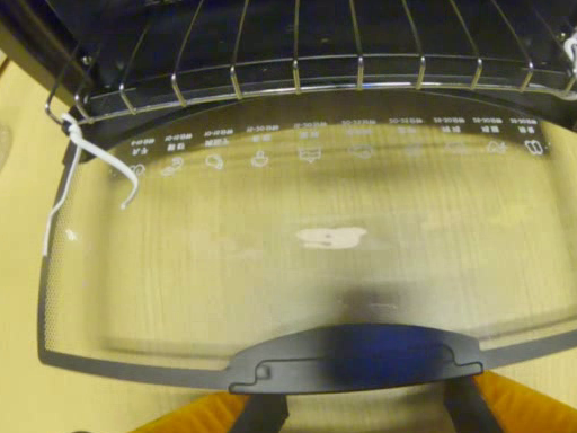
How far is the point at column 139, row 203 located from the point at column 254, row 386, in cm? 12.1 centimeters
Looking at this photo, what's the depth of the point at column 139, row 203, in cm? 18.3 centimeters
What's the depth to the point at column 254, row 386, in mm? 113 millimeters
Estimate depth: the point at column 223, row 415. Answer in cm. 10.9 centimeters
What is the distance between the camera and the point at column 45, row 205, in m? 0.200 meters
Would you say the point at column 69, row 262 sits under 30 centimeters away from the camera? Yep
